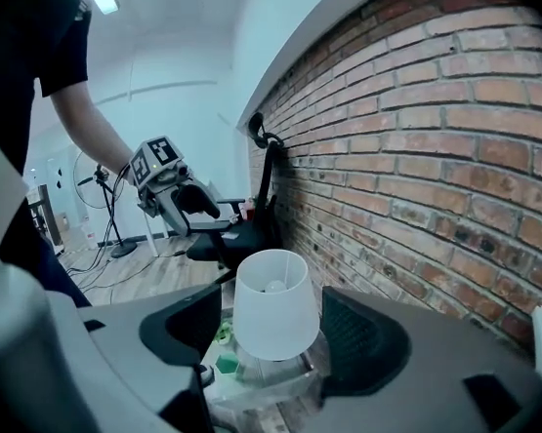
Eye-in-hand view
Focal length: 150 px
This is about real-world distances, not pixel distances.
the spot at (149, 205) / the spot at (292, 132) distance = 30.9in
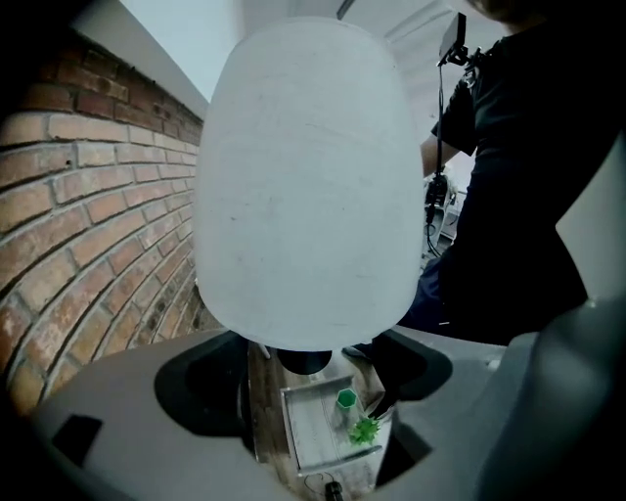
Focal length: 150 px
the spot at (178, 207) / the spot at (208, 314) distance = 18.8in
